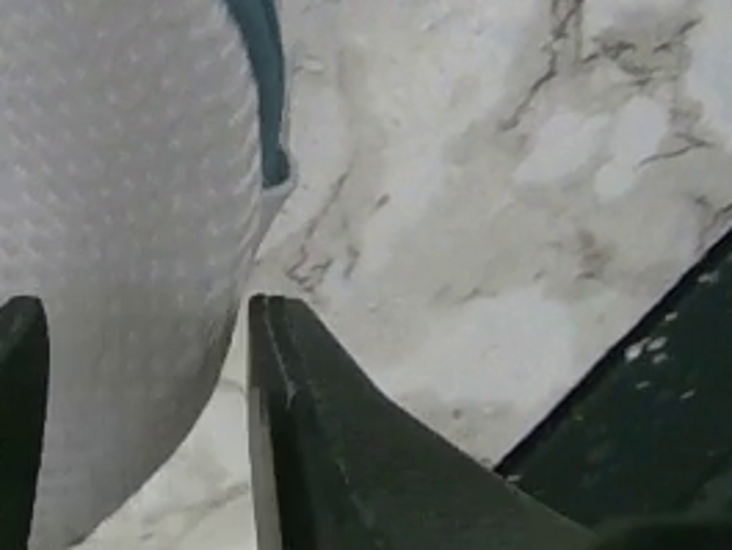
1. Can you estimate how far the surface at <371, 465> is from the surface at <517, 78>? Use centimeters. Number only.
20.9
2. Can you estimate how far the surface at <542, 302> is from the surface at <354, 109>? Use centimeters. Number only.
6.8
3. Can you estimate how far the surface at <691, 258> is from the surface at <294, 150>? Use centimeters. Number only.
10.6
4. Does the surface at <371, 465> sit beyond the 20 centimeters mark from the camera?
No
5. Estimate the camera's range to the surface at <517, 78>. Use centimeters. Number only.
28.9
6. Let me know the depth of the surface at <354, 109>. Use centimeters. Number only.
27.7
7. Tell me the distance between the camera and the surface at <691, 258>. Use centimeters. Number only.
31.1
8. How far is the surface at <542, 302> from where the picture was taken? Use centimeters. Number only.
30.1
